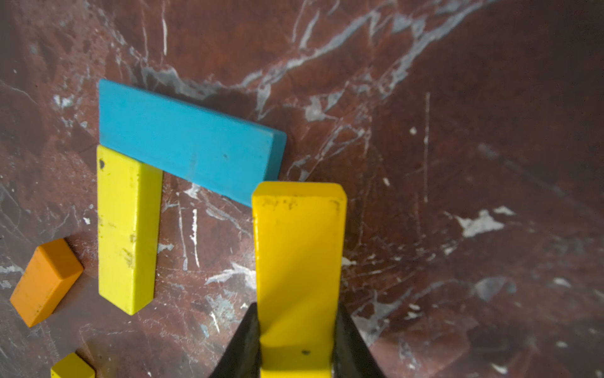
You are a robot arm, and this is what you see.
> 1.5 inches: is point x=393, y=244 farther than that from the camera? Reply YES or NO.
YES
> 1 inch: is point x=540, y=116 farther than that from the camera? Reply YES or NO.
YES
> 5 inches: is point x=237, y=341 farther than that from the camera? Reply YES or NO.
NO
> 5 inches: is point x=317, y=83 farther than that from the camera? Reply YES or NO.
NO
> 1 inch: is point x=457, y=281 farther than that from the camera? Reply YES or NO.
YES
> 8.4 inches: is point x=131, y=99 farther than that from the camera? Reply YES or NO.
NO
